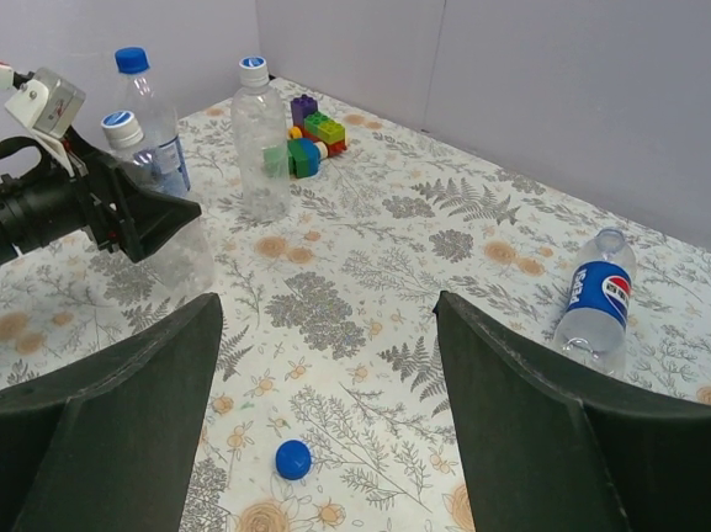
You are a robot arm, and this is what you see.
For horizontal centring in the image, the deep blue wrap label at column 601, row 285 has to move to the left.
Since the Pepsi bottle won't move, the cap at column 292, row 457 must go to the right in the image to meet it.
In image terms, the vertical direction the cap at column 292, row 457 must move to reach the deep blue wrap label is up.
